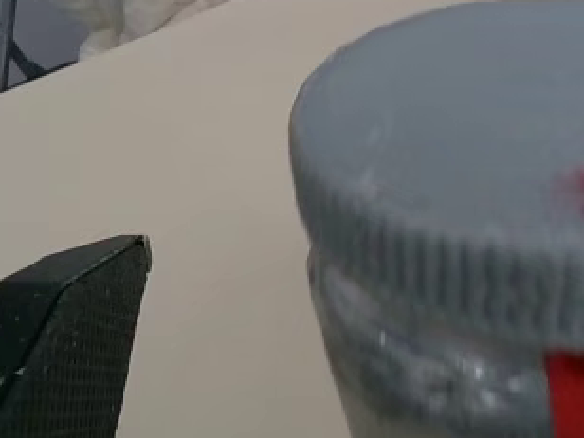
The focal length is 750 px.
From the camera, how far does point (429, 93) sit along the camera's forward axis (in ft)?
0.210

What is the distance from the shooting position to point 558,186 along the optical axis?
55 mm

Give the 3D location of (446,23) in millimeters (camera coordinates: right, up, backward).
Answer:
(15, 20, -74)

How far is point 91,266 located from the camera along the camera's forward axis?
83 mm

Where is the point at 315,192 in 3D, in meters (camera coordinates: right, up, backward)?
(0.002, 0.002, -0.061)

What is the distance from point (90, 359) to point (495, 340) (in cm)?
4.3

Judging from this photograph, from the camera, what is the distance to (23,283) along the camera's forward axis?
0.077 meters

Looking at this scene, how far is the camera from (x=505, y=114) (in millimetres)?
61

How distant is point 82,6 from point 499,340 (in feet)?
3.306

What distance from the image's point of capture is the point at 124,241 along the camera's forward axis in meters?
0.096

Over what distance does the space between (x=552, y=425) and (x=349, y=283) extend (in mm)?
20

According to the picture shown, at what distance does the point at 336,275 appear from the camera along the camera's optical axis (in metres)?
0.063

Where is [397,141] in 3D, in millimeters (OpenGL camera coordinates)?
(8, 6, -60)

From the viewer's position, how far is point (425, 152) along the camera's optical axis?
5.8 cm

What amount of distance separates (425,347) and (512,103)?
0.86 inches

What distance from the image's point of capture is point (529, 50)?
67mm
